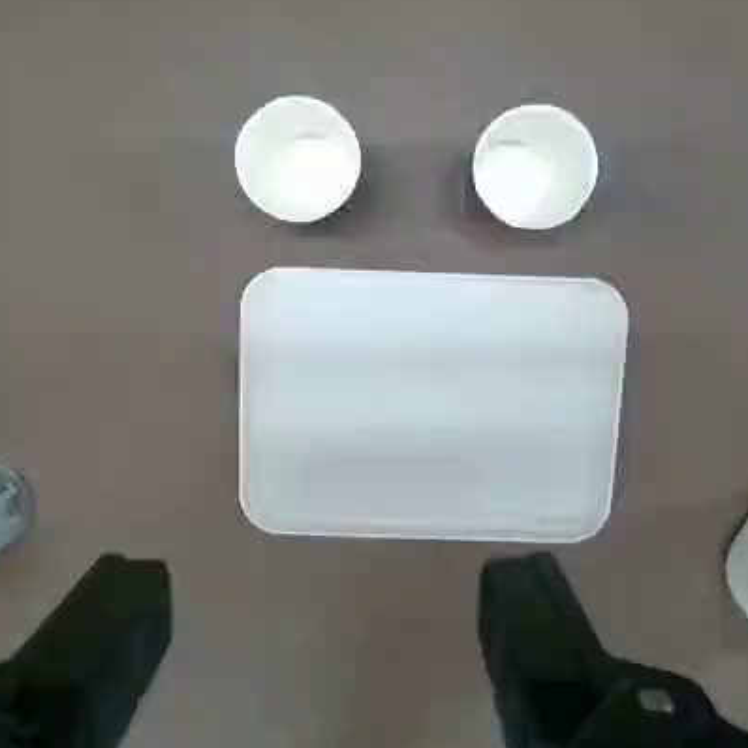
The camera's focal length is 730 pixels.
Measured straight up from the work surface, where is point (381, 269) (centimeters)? 0.0 centimeters
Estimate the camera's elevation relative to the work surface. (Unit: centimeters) 57.5 centimeters
